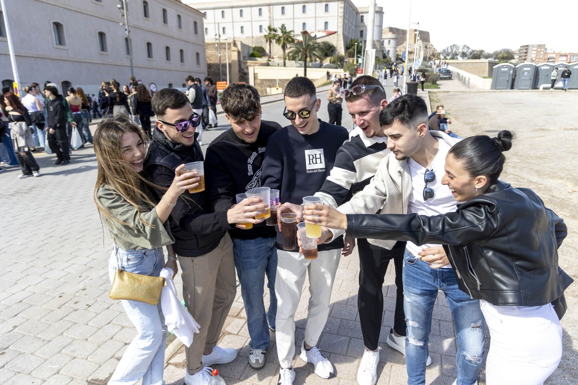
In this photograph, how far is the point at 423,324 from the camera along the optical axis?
2.38 meters

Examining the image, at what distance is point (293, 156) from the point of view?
2.67 meters

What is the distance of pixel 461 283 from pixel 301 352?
5.23 ft

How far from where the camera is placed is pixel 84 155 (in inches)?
453

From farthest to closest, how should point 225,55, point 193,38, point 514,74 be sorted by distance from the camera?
point 225,55 > point 193,38 > point 514,74

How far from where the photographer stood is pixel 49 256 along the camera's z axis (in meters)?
5.03

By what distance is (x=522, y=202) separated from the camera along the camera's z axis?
5.42ft

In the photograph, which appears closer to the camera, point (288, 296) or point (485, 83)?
point (288, 296)

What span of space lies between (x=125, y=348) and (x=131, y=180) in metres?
1.89

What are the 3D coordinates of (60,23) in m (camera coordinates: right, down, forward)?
(-17.07, -12.70, 26.91)

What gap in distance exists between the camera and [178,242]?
2510 mm

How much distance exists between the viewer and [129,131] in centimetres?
231

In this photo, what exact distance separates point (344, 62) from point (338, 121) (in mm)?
61775

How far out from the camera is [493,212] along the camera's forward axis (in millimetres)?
1635

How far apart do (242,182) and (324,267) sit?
0.90 metres

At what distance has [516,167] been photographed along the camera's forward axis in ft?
28.8

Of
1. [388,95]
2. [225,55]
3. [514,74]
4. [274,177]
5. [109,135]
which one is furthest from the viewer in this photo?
[225,55]

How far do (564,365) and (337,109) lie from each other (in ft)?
30.4

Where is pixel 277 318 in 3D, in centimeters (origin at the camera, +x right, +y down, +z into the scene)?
(-9, 97, 276)

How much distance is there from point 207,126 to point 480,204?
14430 mm

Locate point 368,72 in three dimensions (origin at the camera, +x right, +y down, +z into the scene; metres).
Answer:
(2.06, -3.11, 9.31)

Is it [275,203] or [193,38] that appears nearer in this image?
[275,203]

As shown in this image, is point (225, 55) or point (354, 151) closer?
point (354, 151)
